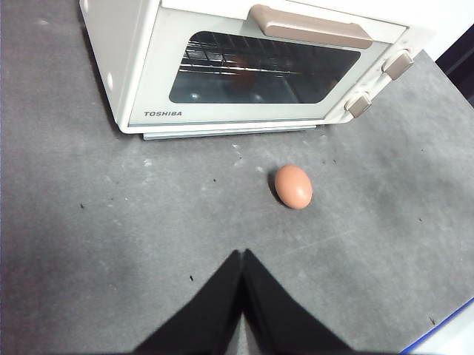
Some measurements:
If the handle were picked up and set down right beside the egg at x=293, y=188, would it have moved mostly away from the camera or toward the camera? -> away from the camera
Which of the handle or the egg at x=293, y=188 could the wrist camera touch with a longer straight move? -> the egg
